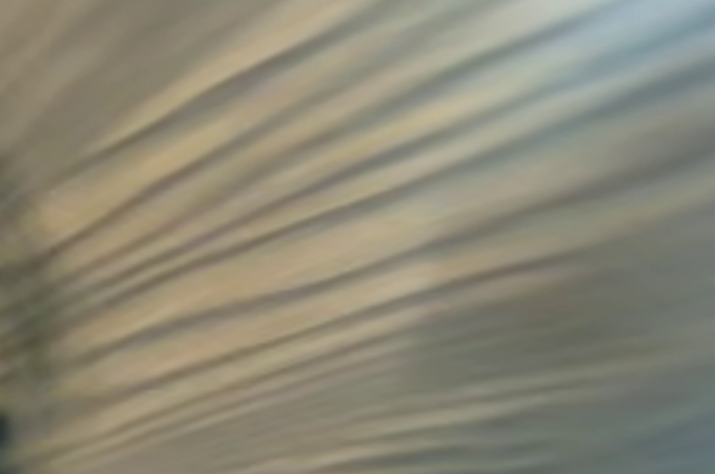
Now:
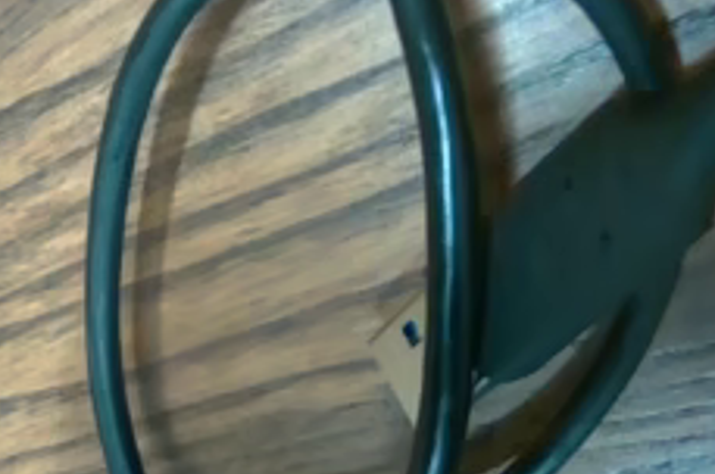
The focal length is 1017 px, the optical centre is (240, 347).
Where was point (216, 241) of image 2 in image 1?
[428, 165]
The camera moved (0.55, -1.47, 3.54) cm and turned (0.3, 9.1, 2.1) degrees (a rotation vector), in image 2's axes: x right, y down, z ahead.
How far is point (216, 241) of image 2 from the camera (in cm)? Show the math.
In image 1: (428, 165)
Lens distortion: small
Corrected for the turn = (428, 165) rotated by (-0.3, -9.1, -2.1) degrees = (258, 170)
Disparity in y = 170 − 241 = -71 px
Pixels from centre = 170 − 347 = -177 px
Depth = (focal length × move down − pixels from centre × move ahead) ÷ disparity = (1017 × (-1.47) − (-177) × 3.54) ÷ (-71) = (-1494.99 − (-626.58)) ÷ (-71) = -868.41 ÷ (-71) = 12.2 cm
